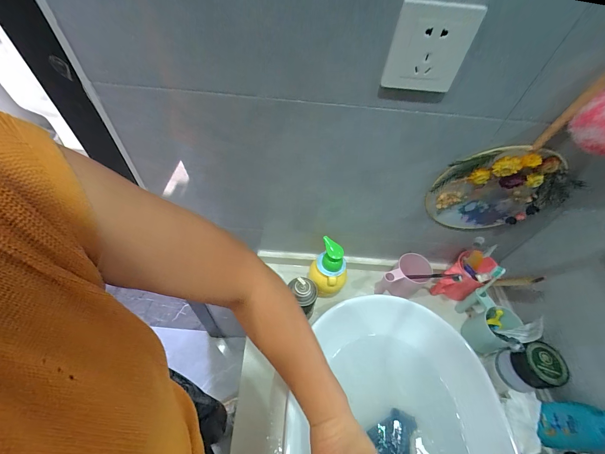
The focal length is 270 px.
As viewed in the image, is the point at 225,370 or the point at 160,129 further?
the point at 225,370

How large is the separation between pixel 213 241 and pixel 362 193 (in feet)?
1.252

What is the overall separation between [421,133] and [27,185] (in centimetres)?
44.9

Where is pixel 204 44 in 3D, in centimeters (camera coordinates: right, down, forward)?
(-10.9, -20.4, 30.5)

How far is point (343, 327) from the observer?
610 millimetres

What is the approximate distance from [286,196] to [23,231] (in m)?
0.468

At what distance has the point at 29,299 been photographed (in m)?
0.151

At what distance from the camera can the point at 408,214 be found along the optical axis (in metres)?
0.575

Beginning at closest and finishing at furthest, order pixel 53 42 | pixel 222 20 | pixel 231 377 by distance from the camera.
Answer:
pixel 222 20 < pixel 53 42 < pixel 231 377

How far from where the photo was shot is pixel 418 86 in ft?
1.138

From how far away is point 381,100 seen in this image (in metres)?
0.360

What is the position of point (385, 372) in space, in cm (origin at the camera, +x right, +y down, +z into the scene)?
(18.2, 31.9, 59.8)

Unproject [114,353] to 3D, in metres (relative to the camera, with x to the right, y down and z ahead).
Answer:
(-0.138, 0.093, 0.202)

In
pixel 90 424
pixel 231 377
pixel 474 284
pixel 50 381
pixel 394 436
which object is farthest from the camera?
pixel 231 377

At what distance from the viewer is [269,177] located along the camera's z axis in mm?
534

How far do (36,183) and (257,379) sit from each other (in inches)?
20.21

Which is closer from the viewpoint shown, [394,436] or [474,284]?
[394,436]

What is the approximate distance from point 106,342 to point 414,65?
41.1 cm

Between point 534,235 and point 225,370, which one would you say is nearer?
point 534,235

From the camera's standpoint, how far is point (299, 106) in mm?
383

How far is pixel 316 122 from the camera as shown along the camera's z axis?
0.425 m

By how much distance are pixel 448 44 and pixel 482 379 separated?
23.07 inches

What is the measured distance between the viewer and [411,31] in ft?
0.987
